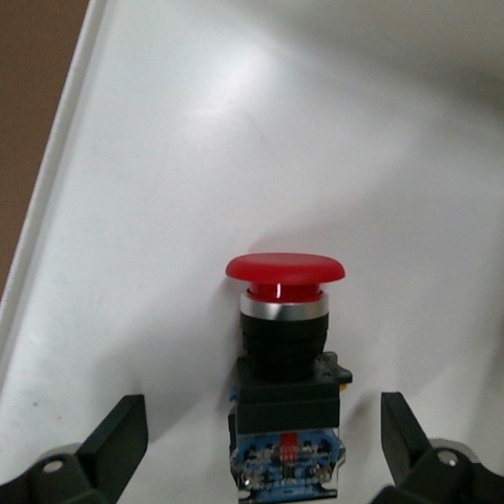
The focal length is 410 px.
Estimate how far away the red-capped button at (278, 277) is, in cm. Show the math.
Actual size ~ 3.5 cm
Endpoints: (233, 277), (342, 277)
Size in pixels = 342 - 233 = 109 px
Depth = focal length * actual size / size in pixels = 410 * 3.5 / 109 = 13.2 cm
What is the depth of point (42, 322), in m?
0.141
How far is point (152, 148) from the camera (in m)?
0.146
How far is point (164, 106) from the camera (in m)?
0.146
